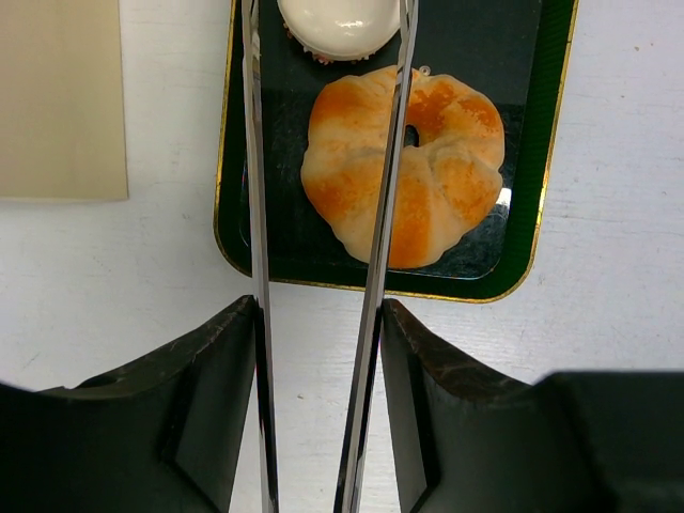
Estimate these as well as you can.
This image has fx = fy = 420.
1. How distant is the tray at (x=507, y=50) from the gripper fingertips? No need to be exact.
My estimate: 20 cm.
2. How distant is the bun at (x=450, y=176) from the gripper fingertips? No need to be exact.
My estimate: 10 cm.
